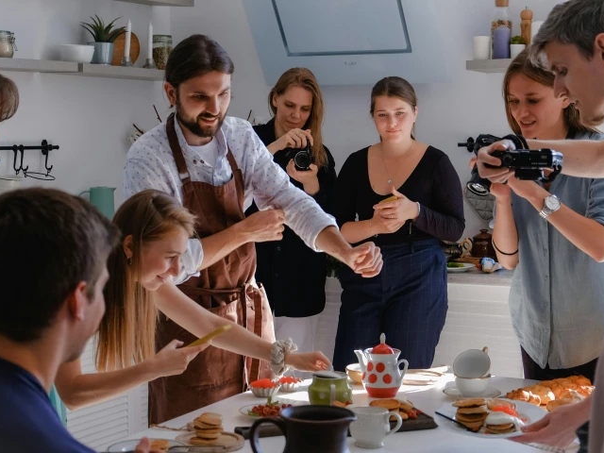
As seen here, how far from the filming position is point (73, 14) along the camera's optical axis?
410 centimetres

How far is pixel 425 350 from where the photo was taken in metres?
3.23

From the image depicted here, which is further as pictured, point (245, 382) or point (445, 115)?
point (445, 115)

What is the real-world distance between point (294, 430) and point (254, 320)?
3.92 feet

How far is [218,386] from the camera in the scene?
2.28 meters

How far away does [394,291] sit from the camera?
3262 millimetres

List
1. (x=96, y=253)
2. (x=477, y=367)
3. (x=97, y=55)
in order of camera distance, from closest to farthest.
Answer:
(x=96, y=253), (x=477, y=367), (x=97, y=55)

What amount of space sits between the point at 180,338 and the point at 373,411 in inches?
30.2

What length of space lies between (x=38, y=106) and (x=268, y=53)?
1.21 meters

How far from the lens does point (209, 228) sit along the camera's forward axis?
2433mm

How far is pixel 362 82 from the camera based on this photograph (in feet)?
14.1

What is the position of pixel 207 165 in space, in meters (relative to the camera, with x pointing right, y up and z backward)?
(-0.28, 0.18, -2.46)

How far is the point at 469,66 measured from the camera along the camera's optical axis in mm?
3910

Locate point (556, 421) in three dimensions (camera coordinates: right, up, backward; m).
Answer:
(0.44, -0.34, -1.47)

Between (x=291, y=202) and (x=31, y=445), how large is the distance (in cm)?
173

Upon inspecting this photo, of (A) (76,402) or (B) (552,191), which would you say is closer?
(A) (76,402)

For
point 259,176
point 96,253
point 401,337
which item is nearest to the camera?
point 96,253

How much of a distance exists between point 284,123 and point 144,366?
6.35 feet

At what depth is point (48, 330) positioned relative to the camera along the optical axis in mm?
1042

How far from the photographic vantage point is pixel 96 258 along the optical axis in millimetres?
1078

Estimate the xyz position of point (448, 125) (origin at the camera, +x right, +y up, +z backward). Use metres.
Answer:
(0.73, 0.51, -4.22)

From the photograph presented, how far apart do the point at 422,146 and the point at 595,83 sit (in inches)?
61.5

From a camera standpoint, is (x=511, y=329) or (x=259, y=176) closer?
(x=259, y=176)
